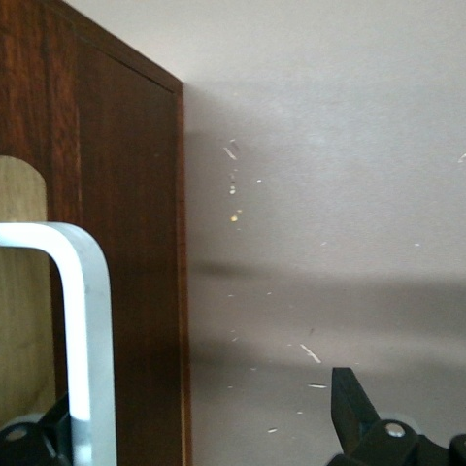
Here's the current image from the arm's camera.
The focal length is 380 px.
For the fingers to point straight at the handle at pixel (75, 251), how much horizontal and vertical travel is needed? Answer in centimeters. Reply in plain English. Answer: Jog 4.1 cm to the left and 6.2 cm up.
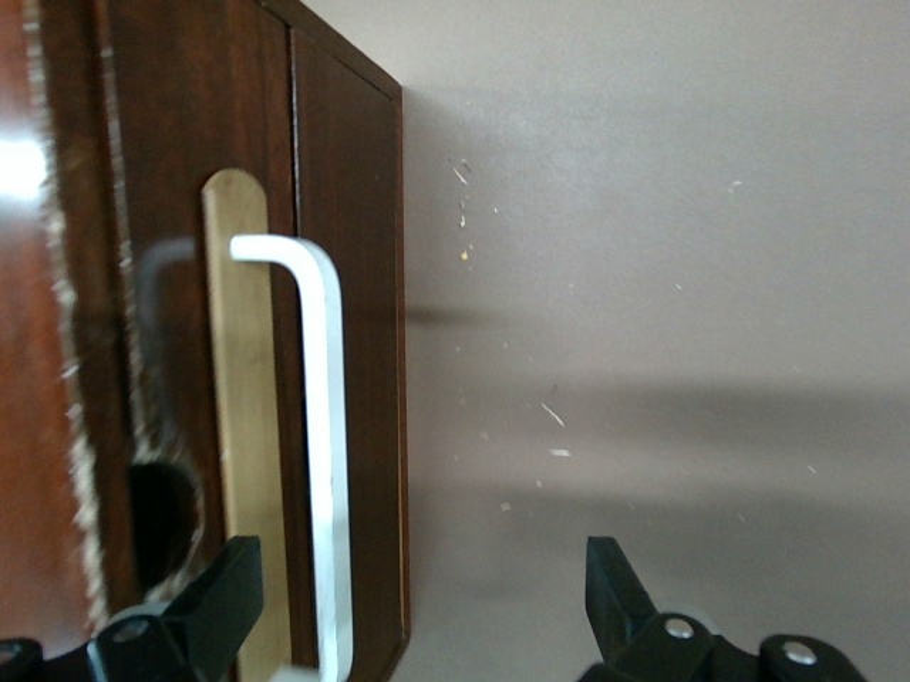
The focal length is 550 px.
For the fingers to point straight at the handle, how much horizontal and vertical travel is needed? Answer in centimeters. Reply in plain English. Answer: Jog 3.4 cm to the left and 8.6 cm up.
